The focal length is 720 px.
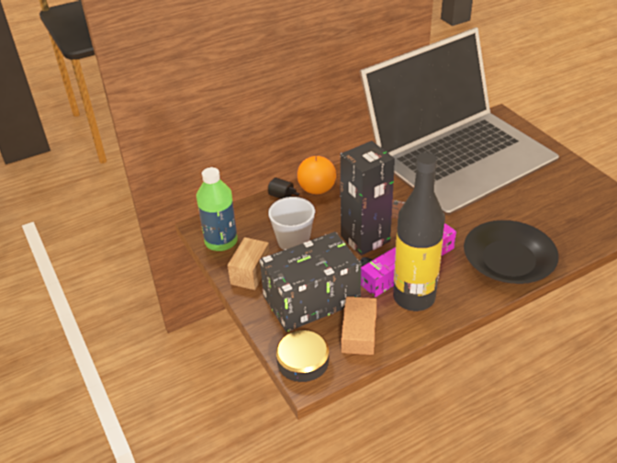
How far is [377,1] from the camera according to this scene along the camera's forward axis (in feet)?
5.817

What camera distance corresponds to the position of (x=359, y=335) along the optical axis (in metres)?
1.166

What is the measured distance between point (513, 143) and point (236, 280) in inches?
28.23

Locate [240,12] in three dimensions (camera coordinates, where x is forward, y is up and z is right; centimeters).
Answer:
(160.4, 48.9, -15.3)

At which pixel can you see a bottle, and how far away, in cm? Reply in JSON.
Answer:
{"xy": [216, 212], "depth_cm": 132.0}

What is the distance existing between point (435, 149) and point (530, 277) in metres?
0.421

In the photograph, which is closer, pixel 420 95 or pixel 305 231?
pixel 305 231

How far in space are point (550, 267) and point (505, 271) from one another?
79 millimetres

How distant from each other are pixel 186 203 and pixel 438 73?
0.711 metres

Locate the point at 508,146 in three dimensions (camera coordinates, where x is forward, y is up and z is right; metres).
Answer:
(1.585, 0.189, 0.445)

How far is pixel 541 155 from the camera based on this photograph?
5.108ft

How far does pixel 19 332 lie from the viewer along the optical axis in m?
2.114

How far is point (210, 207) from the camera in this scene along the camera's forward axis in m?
1.311

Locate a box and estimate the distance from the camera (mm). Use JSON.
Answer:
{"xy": [359, 325], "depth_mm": 1182}

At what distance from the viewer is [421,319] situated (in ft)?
4.053

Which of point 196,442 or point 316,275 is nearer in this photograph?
point 316,275

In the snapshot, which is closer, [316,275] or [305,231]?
[316,275]

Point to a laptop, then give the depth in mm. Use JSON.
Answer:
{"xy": [447, 122], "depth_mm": 1634}

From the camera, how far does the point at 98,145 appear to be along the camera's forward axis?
8.776 ft

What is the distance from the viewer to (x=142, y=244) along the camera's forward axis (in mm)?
2378
